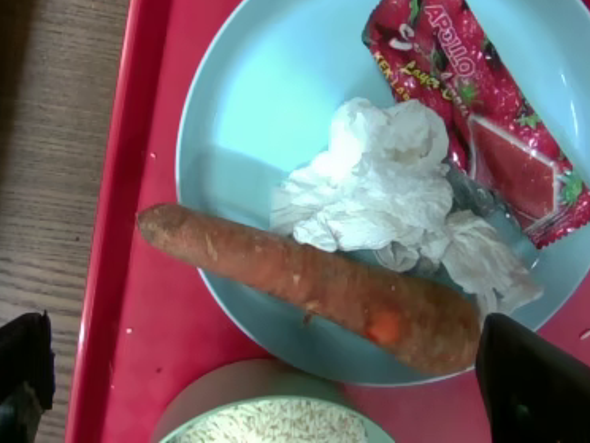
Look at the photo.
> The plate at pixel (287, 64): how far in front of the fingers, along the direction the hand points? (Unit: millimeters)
131mm
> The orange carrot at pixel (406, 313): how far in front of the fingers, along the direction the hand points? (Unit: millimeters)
76mm
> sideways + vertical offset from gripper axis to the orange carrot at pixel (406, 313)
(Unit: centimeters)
5.2cm to the right and 6.4cm down
